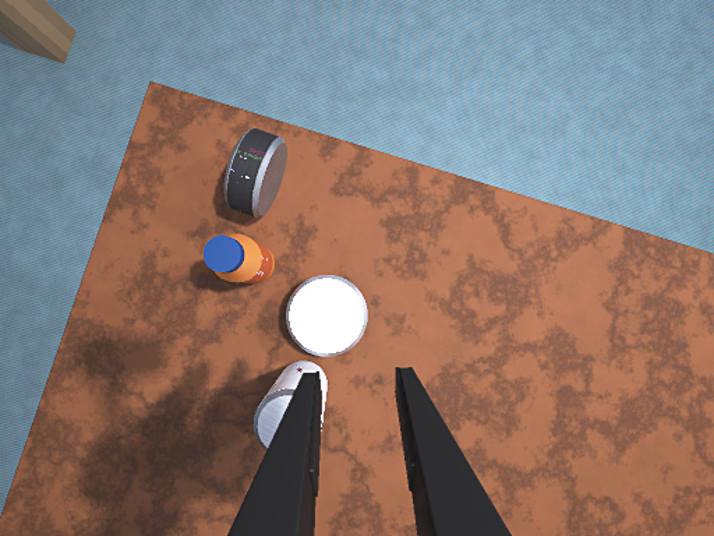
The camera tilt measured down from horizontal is 86 deg.
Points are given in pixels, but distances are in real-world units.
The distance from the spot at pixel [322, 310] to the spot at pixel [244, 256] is 110 mm.
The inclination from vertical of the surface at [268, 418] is 89 deg.
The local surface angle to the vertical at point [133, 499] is 90 deg.
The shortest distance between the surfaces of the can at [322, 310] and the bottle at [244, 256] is 34 mm.
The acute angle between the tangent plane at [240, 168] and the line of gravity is 78 deg.
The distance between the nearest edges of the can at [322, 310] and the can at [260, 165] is 81 mm.
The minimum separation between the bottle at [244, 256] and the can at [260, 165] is 24 mm.
